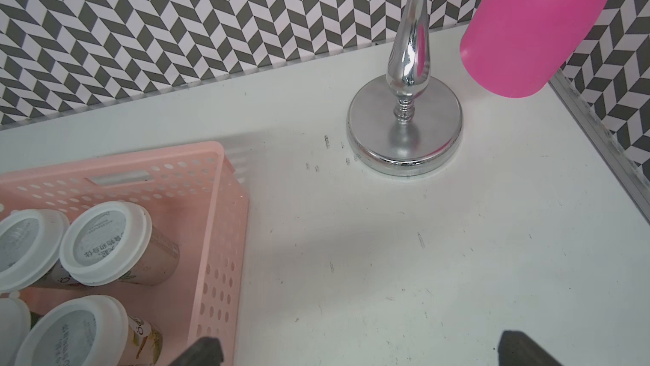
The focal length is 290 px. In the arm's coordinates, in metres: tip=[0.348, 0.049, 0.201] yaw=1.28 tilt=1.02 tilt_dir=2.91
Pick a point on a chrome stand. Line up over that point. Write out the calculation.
Chrome stand: pixel (405, 134)
Where the gripper would land: (364, 361)
Offset right in the image ≈ 0.059 m
Offset up in the image ≈ 0.219 m
Image right, in the arm's axes = (cos(yaw), sin(yaw)) = (cos(1.28), sin(1.28)) = (0.287, 0.958)
Image up, in the arm's axes = (-sin(yaw), cos(yaw)) = (-0.958, 0.287)
Move = offset right × image right + offset up × image up = 0.059 × (0.287, 0.958) + 0.219 × (-0.958, 0.287) = (-0.193, 0.119) m
Target = tip + move = (0.348, 0.049) + (-0.193, 0.119) = (0.155, 0.168) m
Length of the move = √((-0.193)² + 0.119²) = 0.227 m
Already lined up (within 0.02 m)? 0.227 ≥ 0.02, so no
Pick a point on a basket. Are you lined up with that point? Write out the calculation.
Basket: pixel (209, 254)
Where the gripper would land: (364, 361)
Offset right in the image ≈ -0.125 m
Offset up in the image ≈ 0.070 m
Image right, in the arm's axes = (cos(yaw), sin(yaw)) = (cos(1.28), sin(1.28)) = (0.287, 0.958)
Image up, in the arm's axes = (-sin(yaw), cos(yaw)) = (-0.958, 0.287)
Move = offset right × image right + offset up × image up = -0.125 × (0.287, 0.958) + 0.070 × (-0.958, 0.287) = (-0.103, -0.100) m
Target = tip + move = (0.348, 0.049) + (-0.103, -0.100) = (0.245, -0.051) m
Length of the move = √((-0.103)² + (-0.100)²) = 0.144 m
Lined up (within 0.02 m)? 0.144 ≥ 0.02, so no
